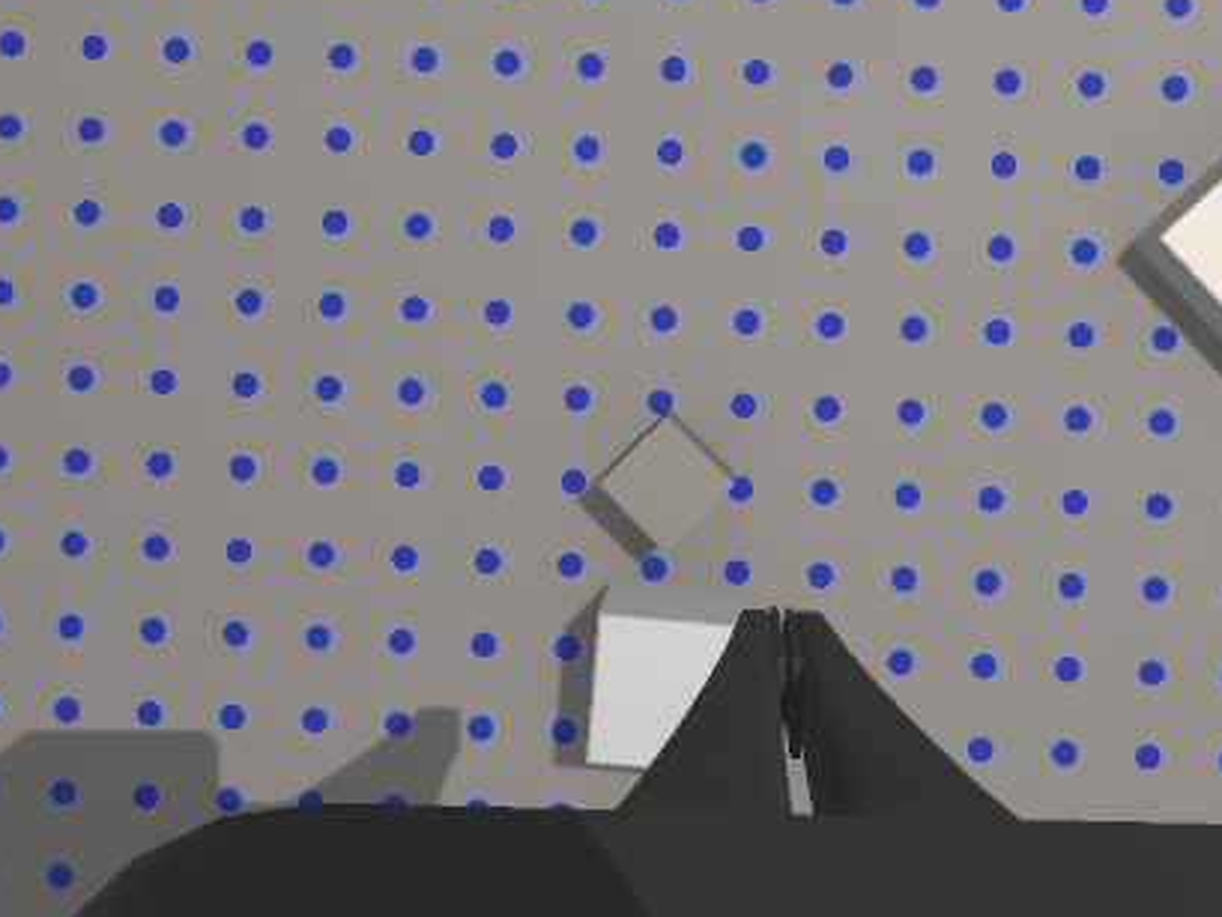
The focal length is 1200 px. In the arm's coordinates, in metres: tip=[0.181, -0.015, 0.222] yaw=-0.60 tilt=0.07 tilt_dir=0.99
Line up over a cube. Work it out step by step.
Cube: pixel (667, 479)
Where the gripper would land: (740, 433)
Error right in the picture: about -0.025 m
Error up in the picture: about -0.013 m
Picture right, in the arm's axes = (cos(yaw), sin(yaw)) = (cos(-0.60), sin(-0.60)) = (0.825, -0.565)
Picture up, in the arm's axes = (-sin(yaw), cos(yaw)) = (0.565, 0.825)
Move = error right * picture right + error up * picture up = -0.025 * (0.825, -0.565) + (-0.013) * (0.565, 0.825) = (-0.028, 0.003) m
Goal = tip + move = (0.181, -0.015) + (-0.028, 0.003) = (0.153, -0.012) m
Length of the move = sqrt((-0.028)^2 + 0.003^2) = 0.028 m
Lined up already (within 0.02 m)? 0.028 >= 0.02, so no
